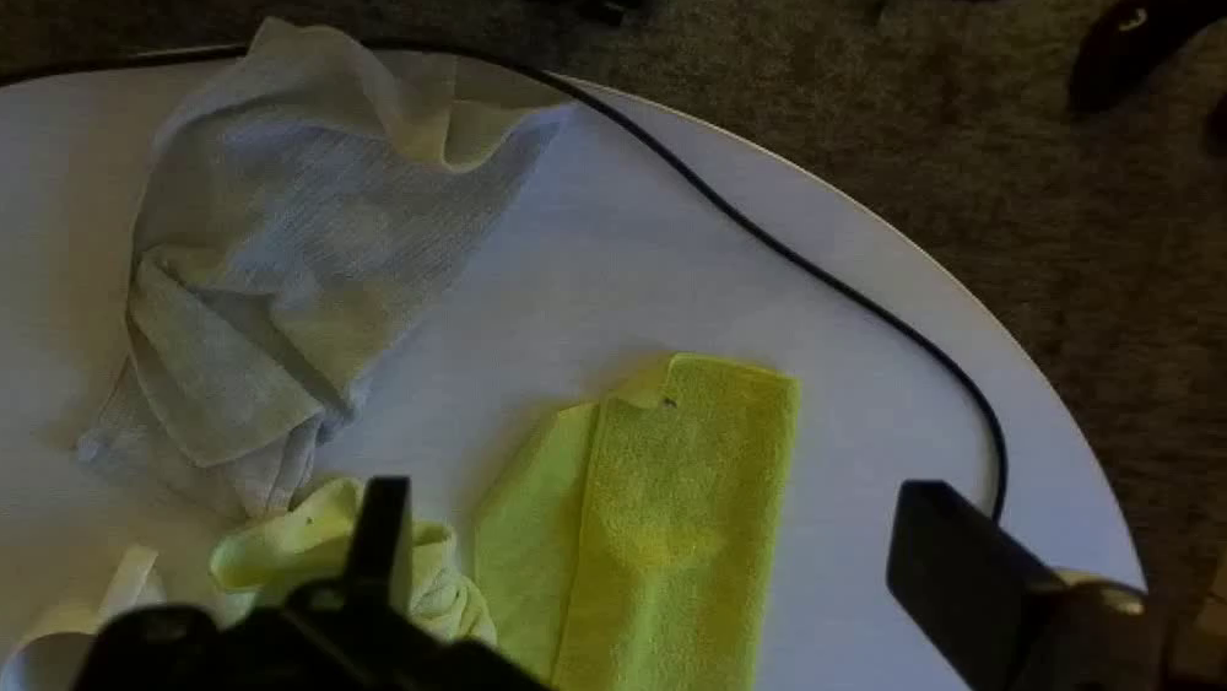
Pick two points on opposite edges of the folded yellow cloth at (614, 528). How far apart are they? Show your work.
Physical size ≈ 21.0 cm
Endpoints: (480, 506), (771, 555)
Size in the image = sqrt((771 - 480)^2 + (555 - 506)^2) = 295 px
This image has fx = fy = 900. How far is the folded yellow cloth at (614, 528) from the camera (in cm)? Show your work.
Depth = focal length * physical size / size in the image = 900 * 21.0 / 295 = 64.1 cm
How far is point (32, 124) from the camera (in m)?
0.518
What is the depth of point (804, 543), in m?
0.643
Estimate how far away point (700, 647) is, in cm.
65.0
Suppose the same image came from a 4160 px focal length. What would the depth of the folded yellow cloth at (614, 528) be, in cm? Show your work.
Depth = focal length * physical size / size in the image = 4160 * 21.0 / 295 = 296.1 cm
